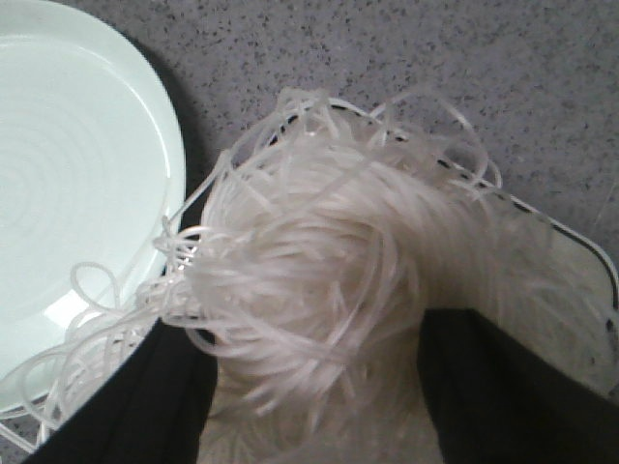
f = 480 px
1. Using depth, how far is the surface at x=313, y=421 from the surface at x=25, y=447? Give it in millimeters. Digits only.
157
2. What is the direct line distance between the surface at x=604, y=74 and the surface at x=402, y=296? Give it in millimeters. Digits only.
185
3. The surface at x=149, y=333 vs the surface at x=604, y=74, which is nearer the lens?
surface at x=149, y=333
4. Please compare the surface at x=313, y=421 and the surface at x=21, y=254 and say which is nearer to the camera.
surface at x=313, y=421
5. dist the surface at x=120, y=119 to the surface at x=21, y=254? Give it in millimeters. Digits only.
73
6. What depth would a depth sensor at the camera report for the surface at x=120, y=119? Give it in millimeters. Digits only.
216
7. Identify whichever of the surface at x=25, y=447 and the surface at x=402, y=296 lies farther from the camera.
surface at x=25, y=447
